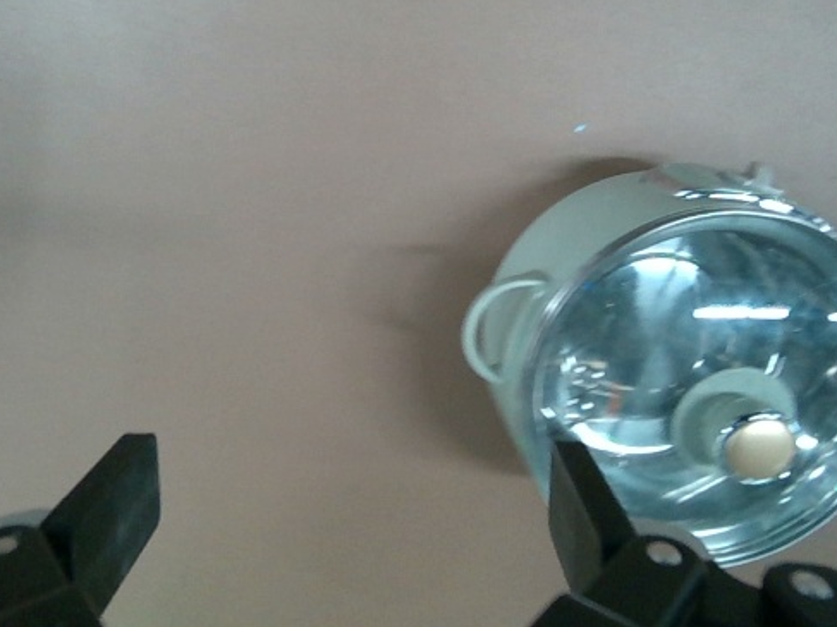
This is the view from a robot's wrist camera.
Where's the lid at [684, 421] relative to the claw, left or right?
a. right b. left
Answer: a.
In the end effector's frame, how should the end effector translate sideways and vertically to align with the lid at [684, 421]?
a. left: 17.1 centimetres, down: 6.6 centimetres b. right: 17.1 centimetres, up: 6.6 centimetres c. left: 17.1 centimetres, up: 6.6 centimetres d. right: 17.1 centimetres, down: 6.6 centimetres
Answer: d.
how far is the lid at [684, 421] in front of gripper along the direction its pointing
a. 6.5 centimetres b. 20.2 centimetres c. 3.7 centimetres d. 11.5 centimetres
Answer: b.
